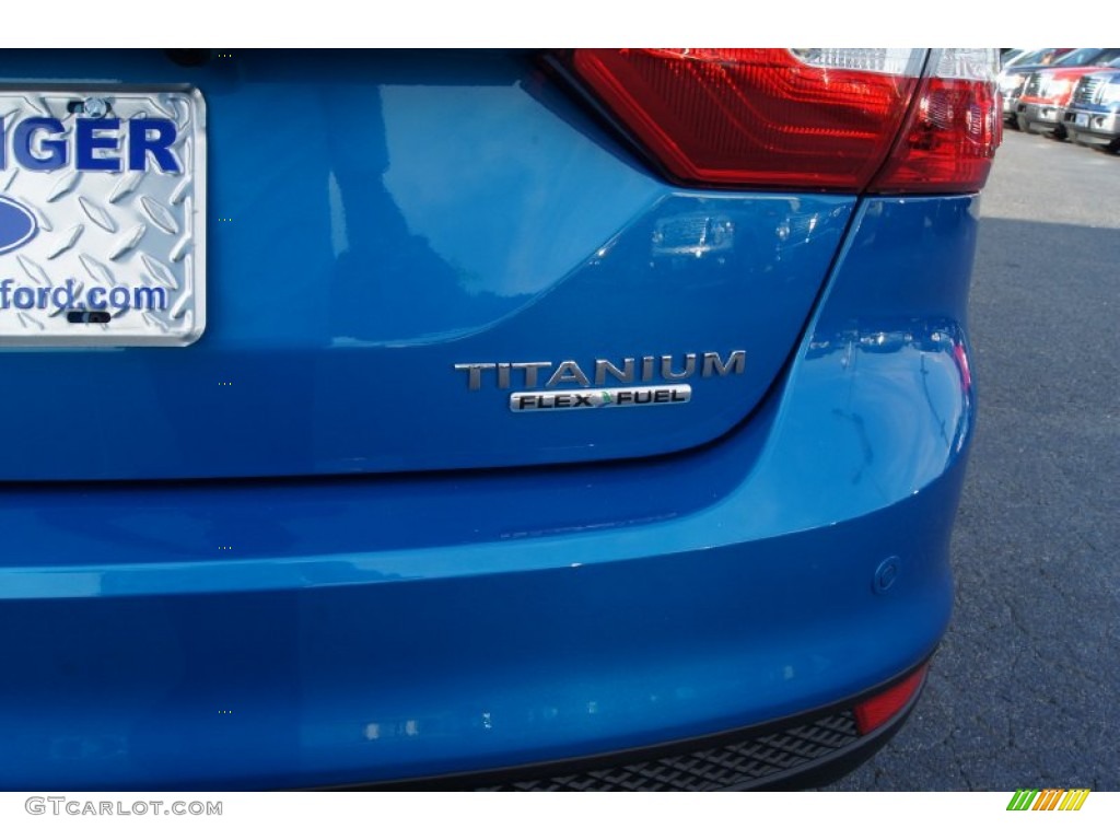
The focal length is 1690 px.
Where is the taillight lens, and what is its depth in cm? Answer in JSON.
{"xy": [802, 115], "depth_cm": 103.1}
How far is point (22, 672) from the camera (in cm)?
99.6
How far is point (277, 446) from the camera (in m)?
1.024
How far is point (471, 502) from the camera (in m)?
1.047
